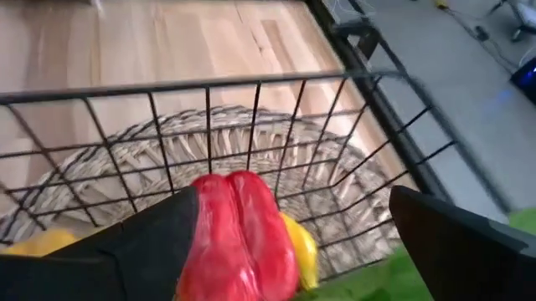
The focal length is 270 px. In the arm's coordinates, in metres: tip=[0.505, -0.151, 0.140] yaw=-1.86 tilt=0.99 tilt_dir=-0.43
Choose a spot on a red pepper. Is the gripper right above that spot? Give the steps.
Red pepper: pixel (240, 267)
Going straight down, the gripper lands at: (276, 233)
Error right in the picture ≈ -0.018 m
Error up in the picture ≈ -0.017 m
Picture right, in the arm's axes = (cos(yaw), sin(yaw)) = (cos(-1.86), sin(-1.86)) = (-0.285, -0.958)
Picture up, in the arm's axes = (-sin(yaw), cos(yaw)) = (0.958, -0.285)
Move = error right × picture right + error up × picture up = -0.018 × (-0.285, -0.958) + (-0.017) × (0.958, -0.285) = (-0.011, 0.022) m
New position = tip + move = (0.505, -0.151) + (-0.011, 0.022) = (0.494, -0.129) m
Distance to move = √((-0.011)² + 0.022²) = 0.025 m
Lined up (within 0.02 m)? 0.025 ≥ 0.02, so no
